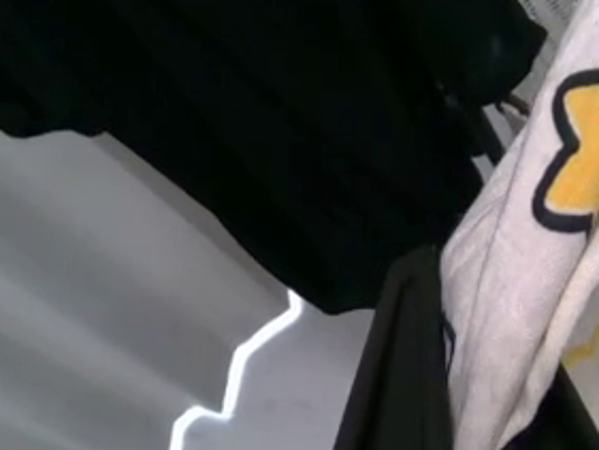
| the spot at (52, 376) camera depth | 45.6 inches |
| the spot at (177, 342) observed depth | 49.4 inches |
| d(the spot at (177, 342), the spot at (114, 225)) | 10.1 inches |
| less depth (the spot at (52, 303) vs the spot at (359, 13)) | the spot at (359, 13) |
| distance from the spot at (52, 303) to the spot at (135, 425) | 11.8 inches |
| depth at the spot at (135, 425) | 50.0 inches |
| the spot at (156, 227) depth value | 45.9 inches |
